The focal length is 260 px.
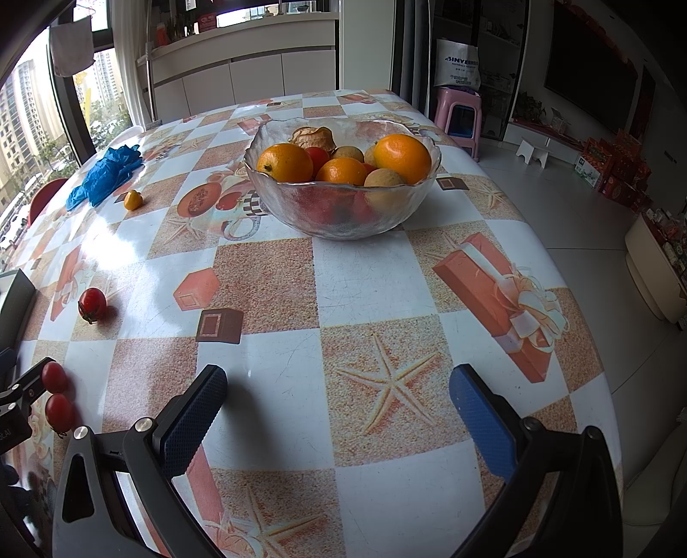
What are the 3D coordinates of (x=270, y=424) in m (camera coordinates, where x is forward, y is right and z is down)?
(0.100, -0.028, 0.056)

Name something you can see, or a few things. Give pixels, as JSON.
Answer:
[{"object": "glass bowl", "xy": [344, 210]}]

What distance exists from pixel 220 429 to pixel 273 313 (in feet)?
0.209

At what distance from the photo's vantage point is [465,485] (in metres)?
0.081

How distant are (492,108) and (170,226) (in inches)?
88.16

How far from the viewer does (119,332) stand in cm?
12.2

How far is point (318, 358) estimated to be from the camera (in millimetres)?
119

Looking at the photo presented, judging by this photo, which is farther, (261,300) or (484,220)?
(484,220)

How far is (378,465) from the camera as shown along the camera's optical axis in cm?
9.0

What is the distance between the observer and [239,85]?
3.406 ft

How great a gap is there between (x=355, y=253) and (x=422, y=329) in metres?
0.061

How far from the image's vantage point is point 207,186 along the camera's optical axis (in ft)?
0.687

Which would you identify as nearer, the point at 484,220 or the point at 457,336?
the point at 457,336

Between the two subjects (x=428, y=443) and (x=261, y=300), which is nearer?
(x=428, y=443)

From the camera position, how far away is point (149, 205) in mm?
201

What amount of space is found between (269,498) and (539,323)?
0.164 meters

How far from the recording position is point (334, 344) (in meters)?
0.123

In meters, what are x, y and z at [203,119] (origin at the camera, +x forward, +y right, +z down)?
(0.363, -0.245, -0.320)
